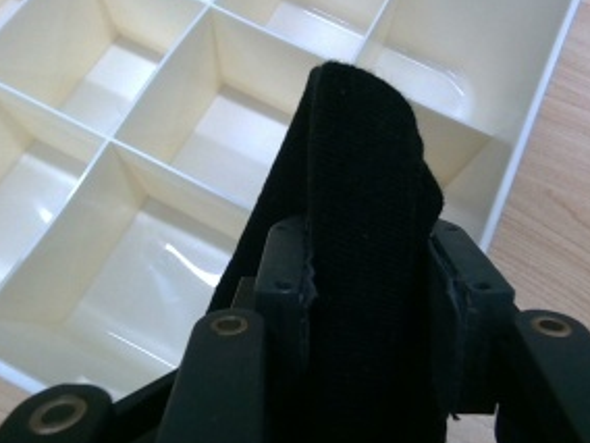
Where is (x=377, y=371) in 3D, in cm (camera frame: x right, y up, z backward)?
(1.5, -2.7, -8.0)

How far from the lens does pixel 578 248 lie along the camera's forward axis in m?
0.194

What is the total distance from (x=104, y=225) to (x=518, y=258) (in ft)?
0.558

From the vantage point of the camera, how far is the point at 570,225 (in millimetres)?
198

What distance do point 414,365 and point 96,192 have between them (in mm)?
120

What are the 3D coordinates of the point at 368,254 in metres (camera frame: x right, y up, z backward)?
(0.013, -0.006, -0.081)

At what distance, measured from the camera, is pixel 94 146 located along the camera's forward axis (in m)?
0.165

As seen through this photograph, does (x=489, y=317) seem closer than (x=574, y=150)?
Yes

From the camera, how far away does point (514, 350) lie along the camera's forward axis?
0.063 metres

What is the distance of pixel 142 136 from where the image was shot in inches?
6.63

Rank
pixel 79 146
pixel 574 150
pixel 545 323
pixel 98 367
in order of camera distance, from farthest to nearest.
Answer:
pixel 574 150, pixel 79 146, pixel 98 367, pixel 545 323

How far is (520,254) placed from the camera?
19.3 cm

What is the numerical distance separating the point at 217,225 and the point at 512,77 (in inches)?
5.26

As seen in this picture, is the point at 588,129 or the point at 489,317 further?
the point at 588,129

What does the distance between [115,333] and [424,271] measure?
0.440 ft

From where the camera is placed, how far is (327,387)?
7.9 centimetres

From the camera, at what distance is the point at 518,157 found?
0.393 ft

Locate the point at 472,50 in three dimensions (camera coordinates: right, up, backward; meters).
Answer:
(0.082, 0.078, -0.203)

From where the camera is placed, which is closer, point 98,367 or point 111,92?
point 98,367

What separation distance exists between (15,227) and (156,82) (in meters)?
0.087

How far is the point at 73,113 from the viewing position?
0.207 meters

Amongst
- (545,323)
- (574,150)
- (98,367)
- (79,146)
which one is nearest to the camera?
(545,323)

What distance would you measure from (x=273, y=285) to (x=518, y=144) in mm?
87
